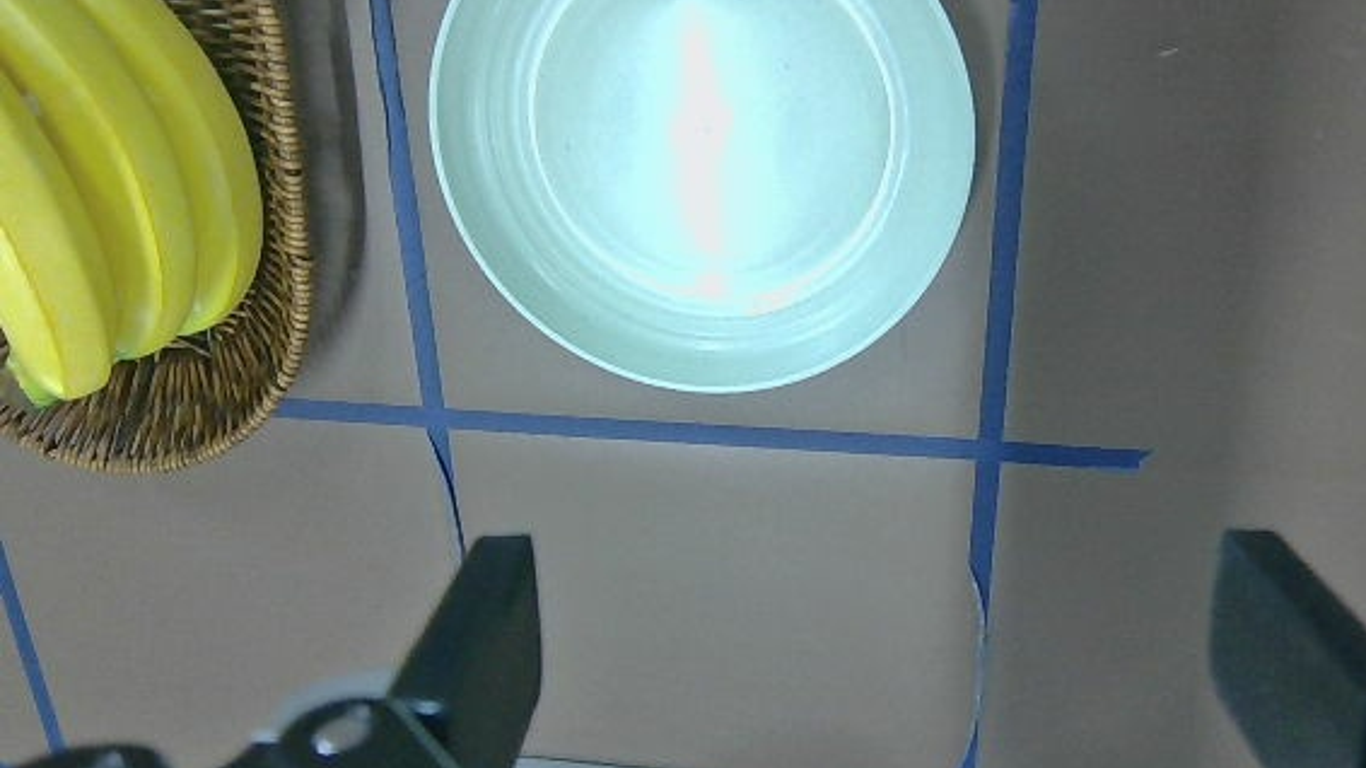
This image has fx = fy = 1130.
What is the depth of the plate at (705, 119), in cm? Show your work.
Physical size: about 19.7 cm
Opposite edges: (430, 120), (973, 120)
Size in pixels = 973 - 430 = 543 px
Depth = focal length * physical size / size in pixels = 1130 * 19.7 / 543 = 41.0 cm
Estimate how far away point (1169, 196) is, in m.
0.412
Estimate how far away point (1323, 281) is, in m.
0.416
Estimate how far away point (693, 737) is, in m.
0.538
